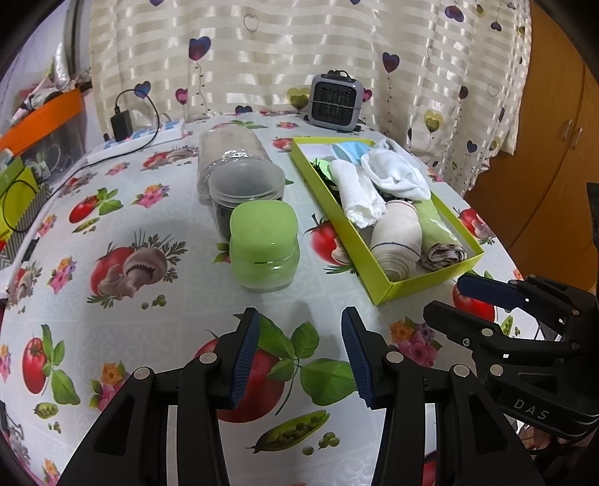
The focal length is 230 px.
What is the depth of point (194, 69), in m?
0.373
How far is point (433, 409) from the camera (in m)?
0.126
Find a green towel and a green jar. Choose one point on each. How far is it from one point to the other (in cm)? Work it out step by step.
Green towel: pixel (441, 248), depth ≈ 19.2 cm
Green jar: pixel (262, 247), depth ≈ 14.6 cm
Difference in the image plane ≈ 16.1 cm
Depth difference = 19.2 − 14.6 = 4.6 cm
Straight-line distance = √(difference in the image plane² + depth difference²) = √(16.1² + 4.6²) = 16.7 cm
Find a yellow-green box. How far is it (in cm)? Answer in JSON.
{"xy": [381, 289], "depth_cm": 17.3}
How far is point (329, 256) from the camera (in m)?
0.220
